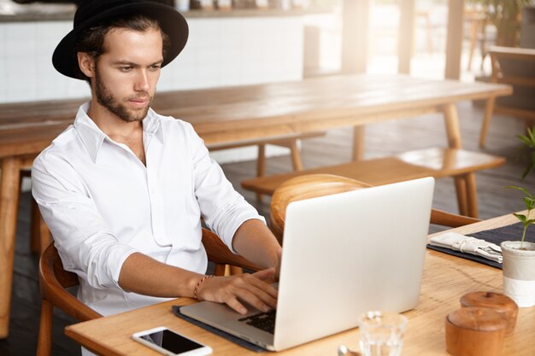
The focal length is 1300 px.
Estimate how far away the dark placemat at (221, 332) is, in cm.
237.0
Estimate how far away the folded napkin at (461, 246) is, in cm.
291.1
